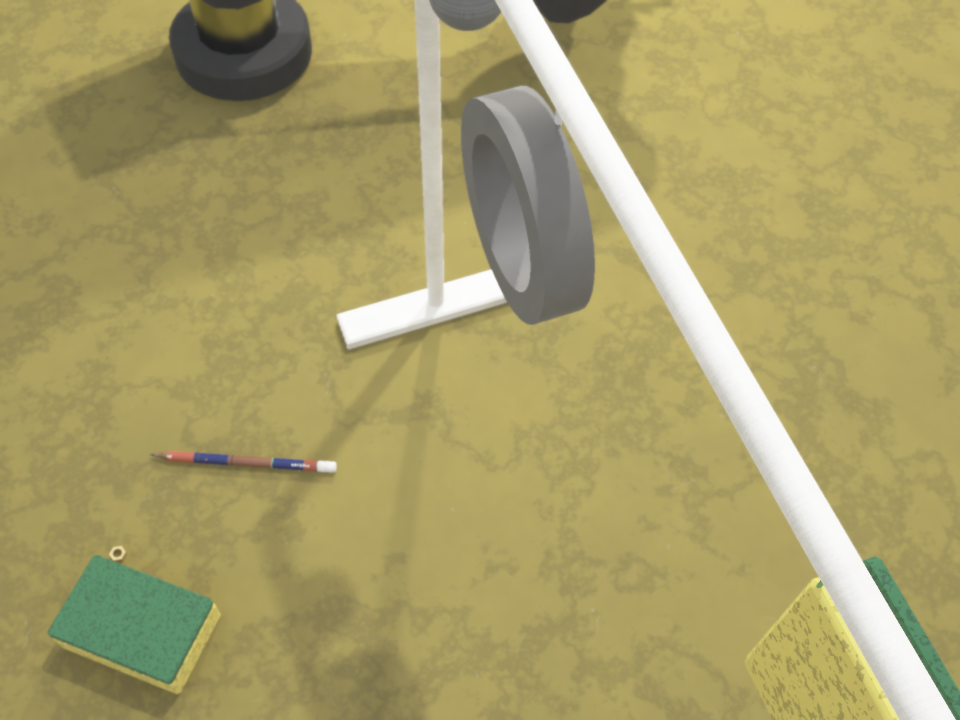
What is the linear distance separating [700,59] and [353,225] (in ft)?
1.278

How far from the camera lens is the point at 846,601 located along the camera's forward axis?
0.314 metres

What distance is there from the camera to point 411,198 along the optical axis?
3.045ft

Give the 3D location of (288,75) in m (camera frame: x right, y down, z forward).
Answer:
(-0.180, -0.267, 0.984)

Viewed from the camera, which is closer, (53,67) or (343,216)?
(343,216)

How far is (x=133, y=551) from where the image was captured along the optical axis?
2.464 ft

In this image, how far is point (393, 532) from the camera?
2.500ft

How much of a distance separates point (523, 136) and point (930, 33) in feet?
2.571

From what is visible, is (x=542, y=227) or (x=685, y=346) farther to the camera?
(x=685, y=346)

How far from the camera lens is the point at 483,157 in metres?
0.513

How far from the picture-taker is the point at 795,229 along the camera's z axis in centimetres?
91.7

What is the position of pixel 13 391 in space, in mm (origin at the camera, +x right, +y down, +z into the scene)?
(-364, 25, 818)

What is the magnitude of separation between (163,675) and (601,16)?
74.6cm

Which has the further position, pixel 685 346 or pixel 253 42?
pixel 253 42

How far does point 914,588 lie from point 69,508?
61.3cm

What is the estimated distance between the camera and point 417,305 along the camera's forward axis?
853 mm

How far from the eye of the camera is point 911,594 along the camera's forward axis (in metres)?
0.744

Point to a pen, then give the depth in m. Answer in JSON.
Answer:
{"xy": [247, 461], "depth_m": 0.782}
